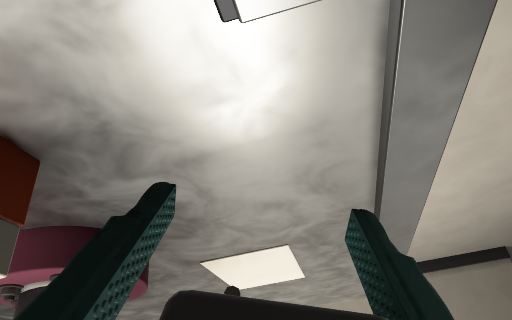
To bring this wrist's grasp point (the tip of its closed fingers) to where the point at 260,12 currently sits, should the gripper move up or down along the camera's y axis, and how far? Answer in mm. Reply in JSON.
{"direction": "up", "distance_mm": 94}

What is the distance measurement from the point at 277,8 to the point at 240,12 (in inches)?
0.69

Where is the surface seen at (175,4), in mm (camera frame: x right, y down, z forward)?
(-41, -79, 181)

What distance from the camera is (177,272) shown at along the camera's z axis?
0.538 metres

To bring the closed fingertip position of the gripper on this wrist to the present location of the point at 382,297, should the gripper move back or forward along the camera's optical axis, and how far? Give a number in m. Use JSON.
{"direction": "back", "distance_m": 0.053}

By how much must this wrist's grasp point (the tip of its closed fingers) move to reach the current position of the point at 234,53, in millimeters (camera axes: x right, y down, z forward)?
(-15, -88, 44)

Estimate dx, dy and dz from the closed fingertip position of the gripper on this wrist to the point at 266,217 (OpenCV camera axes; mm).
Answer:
(9, 42, 243)

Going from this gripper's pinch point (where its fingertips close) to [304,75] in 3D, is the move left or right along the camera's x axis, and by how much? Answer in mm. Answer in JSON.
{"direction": "right", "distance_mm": 29}

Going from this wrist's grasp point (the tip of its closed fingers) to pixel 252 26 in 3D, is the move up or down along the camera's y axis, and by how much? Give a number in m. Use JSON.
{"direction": "up", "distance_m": 0.098}

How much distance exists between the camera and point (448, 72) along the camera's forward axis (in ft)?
0.721

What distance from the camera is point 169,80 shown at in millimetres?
222

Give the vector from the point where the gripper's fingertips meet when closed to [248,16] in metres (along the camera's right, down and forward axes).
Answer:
(-0.006, -0.093, 0.002)

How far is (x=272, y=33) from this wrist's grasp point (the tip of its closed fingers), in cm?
10.3

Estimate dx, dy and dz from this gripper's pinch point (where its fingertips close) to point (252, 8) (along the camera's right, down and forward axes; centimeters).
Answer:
(-0.4, -9.5, -0.1)

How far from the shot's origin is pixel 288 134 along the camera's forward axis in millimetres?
283

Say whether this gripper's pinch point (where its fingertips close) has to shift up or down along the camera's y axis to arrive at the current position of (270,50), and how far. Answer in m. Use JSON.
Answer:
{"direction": "up", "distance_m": 0.090}

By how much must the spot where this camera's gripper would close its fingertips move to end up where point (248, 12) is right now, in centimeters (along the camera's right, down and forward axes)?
(-0.6, -9.4, 0.1)

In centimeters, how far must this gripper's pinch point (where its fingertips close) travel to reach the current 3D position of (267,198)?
20.5
